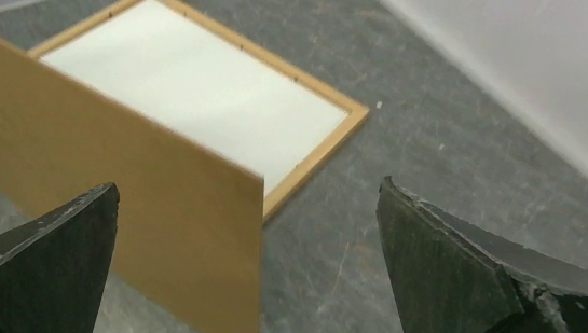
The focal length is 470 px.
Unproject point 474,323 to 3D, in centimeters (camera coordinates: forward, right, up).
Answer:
(9.0, 3.3, -2.9)

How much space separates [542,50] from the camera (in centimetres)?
60.8

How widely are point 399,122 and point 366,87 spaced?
0.073m

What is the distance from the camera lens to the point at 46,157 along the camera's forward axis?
1.065 feet

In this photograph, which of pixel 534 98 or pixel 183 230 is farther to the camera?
pixel 534 98

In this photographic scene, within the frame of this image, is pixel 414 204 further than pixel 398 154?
No

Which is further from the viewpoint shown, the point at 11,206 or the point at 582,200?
the point at 582,200

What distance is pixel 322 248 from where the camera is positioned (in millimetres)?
507

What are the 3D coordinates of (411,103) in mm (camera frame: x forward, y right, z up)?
(644, 157, 86)

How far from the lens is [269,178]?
55.0 cm

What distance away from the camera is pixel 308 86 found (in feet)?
2.120

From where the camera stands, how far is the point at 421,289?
0.379ft

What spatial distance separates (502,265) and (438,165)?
51.9 centimetres

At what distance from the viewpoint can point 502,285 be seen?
80 millimetres

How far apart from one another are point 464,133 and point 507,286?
574 mm

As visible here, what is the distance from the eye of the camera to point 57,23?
69.9cm

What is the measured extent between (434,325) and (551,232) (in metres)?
0.502

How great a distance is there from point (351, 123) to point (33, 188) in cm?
37.5

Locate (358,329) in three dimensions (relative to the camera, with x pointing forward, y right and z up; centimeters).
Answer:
(45.9, 6.0, -15.4)

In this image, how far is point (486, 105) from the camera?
65.4 centimetres

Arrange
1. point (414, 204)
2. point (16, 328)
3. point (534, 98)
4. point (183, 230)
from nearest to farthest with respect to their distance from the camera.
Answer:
point (16, 328), point (414, 204), point (183, 230), point (534, 98)

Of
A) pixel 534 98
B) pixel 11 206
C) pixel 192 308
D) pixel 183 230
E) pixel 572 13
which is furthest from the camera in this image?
pixel 534 98

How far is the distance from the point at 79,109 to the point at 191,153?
0.079 meters
